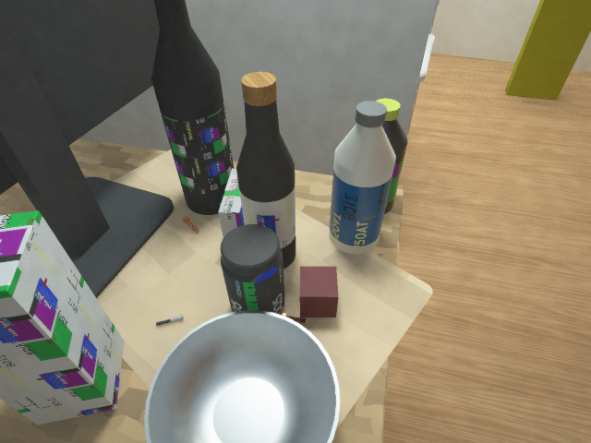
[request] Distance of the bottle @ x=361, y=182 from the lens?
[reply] roughly 16.3 inches
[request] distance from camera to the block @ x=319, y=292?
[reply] roughly 16.1 inches
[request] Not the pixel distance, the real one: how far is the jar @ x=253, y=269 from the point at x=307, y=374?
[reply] roughly 4.4 inches
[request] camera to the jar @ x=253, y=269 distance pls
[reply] roughly 14.0 inches
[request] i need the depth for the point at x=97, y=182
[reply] roughly 23.2 inches
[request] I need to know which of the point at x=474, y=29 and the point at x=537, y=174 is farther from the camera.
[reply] the point at x=474, y=29
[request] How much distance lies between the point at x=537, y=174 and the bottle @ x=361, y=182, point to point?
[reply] roughly 61.8 inches
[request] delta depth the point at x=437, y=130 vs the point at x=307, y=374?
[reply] roughly 60.3 inches
